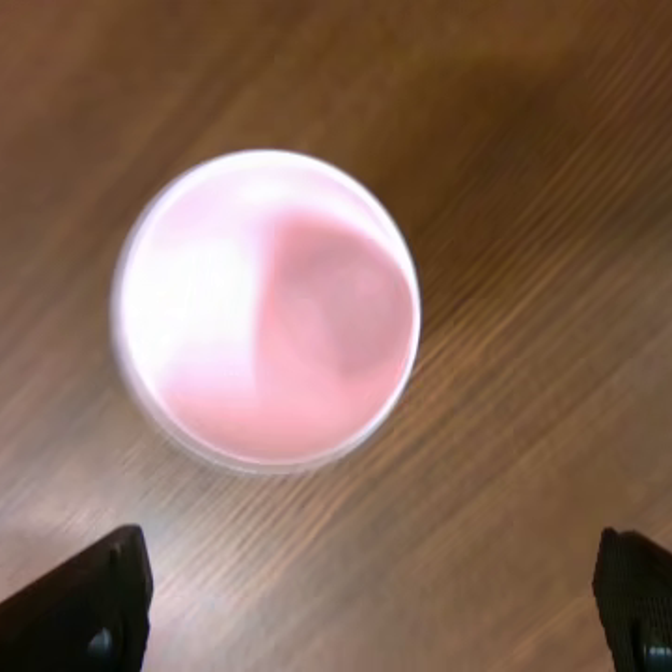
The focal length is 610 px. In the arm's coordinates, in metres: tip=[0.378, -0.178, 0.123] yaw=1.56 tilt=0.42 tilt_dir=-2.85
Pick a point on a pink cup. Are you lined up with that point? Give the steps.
Pink cup: pixel (267, 314)
Spot straight below the gripper: (438, 419)
Gap right in the image ≈ -0.063 m
Gap up in the image ≈ 0.039 m
Image right, in the arm's axes = (cos(yaw), sin(yaw)) = (cos(1.56), sin(1.56)) = (0.011, 1.000)
Image up, in the arm's axes = (-sin(yaw), cos(yaw)) = (-1.000, 0.011)
Move = gap right × image right + gap up × image up = -0.063 × (0.011, 1.000) + 0.039 × (-1.000, 0.011) = (-0.040, -0.063) m
Target = tip + move = (0.378, -0.178) + (-0.040, -0.063) = (0.338, -0.241) m
Distance to move = √((-0.040)² + (-0.063)²) = 0.075 m
Lined up (within 0.02 m)? 0.075 ≥ 0.02, so no
